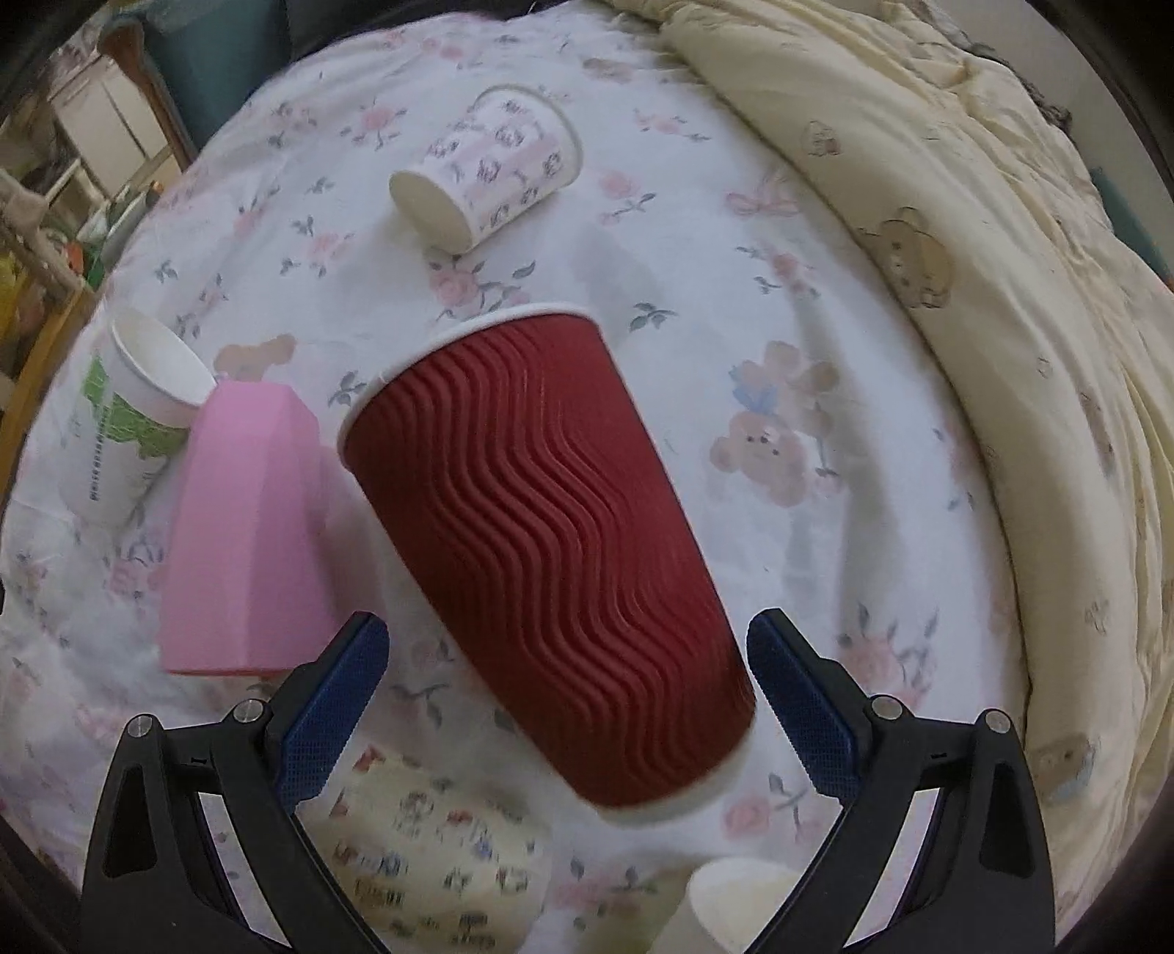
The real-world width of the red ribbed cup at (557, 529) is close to 6.5 centimeters.
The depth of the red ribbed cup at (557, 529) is 9.3 centimeters.
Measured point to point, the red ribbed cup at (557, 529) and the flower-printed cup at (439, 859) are 9.0 centimeters apart.
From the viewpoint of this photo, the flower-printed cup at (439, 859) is 8.0 centimeters away.
